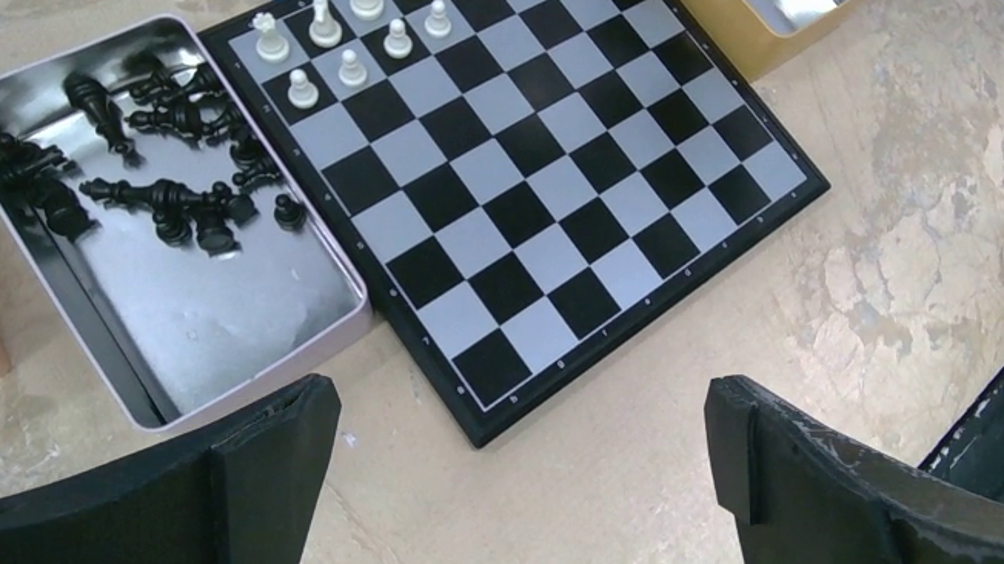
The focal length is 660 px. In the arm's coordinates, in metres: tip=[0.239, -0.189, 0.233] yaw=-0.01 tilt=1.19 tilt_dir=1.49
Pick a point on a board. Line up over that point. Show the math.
Board: at (552, 168)
Going straight down, the gripper lands at: (473, 466)
Offset right in the picture ~ 0.036 m
Offset up in the picture ~ 0.169 m
Picture right, in the arm's axes = (cos(yaw), sin(yaw)) = (cos(-0.01), sin(-0.01)) = (1.000, -0.010)
Picture up, in the arm's axes = (-sin(yaw), cos(yaw)) = (0.010, 1.000)
Move = offset right * picture right + offset up * picture up = 0.036 * (1.000, -0.010) + 0.169 * (0.010, 1.000) = (0.038, 0.169) m
Goal = tip + move = (0.239, -0.189) + (0.038, 0.169) = (0.277, -0.020) m
Length of the move = sqrt(0.038**2 + 0.169**2) = 0.173 m
Lined up already (within 0.02 m)? 0.173 >= 0.02, so no
